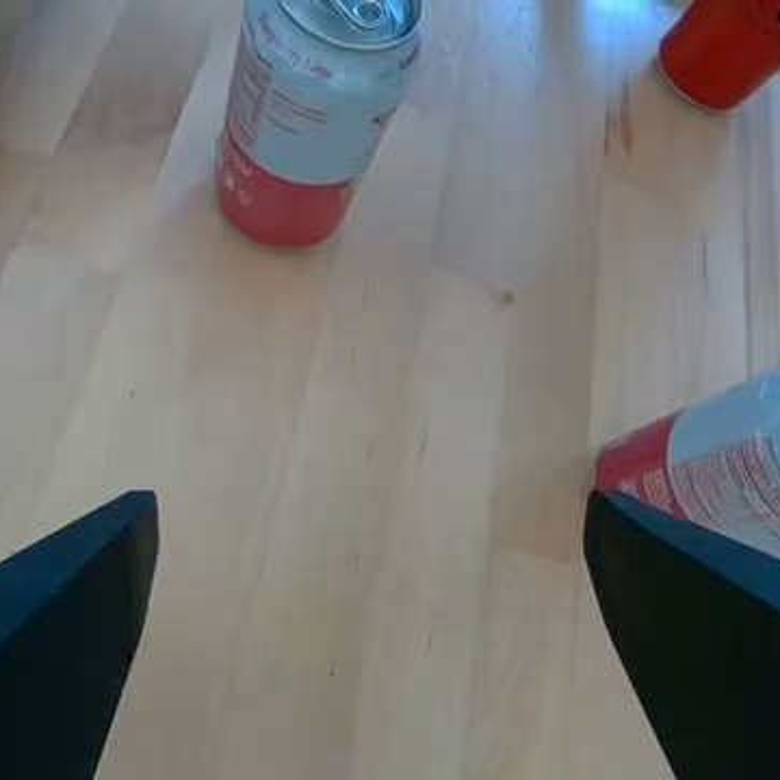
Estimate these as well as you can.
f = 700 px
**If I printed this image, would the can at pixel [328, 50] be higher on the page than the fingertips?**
Yes.

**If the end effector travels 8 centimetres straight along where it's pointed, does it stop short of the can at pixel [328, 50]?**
Yes.

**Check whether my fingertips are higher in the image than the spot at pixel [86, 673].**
Yes.

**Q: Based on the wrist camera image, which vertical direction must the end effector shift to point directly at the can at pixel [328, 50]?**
Up.

